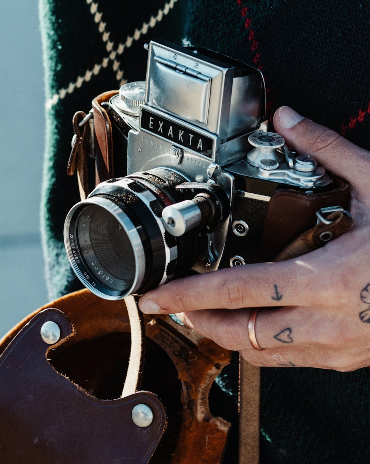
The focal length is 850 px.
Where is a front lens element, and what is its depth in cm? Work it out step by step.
Position in the image: (106, 247)
Opposite edges: (86, 200), (126, 294)
Size in the image = sqrt((126 - 86)^2 + (294 - 200)^2) = 102 px
Actual size: about 5.5 cm
Depth = focal length * actual size / size in the image = 850 * 5.5 / 102 = 45.8 cm
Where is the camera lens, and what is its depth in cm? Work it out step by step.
Position in the image: (127, 236)
Opposite edges: (86, 286), (178, 174)
Size in the image = sqrt((178 - 86)^2 + (286 - 174)^2) = 145 px
Actual size: about 7.5 cm
Depth = focal length * actual size / size in the image = 850 * 7.5 / 145 = 44.0 cm
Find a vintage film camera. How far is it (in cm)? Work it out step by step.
Position in the image: (192, 177)
Opposite edges: (87, 286), (263, 82)
Size in the image = sqrt((263 - 87)^2 + (286 - 82)^2) = 269 px
Actual size: about 13.9 cm
Depth = focal length * actual size / size in the image = 850 * 13.9 / 269 = 43.9 cm
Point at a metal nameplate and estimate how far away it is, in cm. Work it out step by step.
Position in the image: (176, 133)
Opposite edges: (141, 117), (211, 150)
Size in the image = sqrt((211 - 141)^2 + (150 - 117)^2) = 77 px
Actual size: about 4.1 cm
Depth = focal length * actual size / size in the image = 850 * 4.1 / 77 = 45.3 cm
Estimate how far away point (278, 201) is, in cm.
42.0
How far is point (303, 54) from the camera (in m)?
0.466
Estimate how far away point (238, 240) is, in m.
0.450
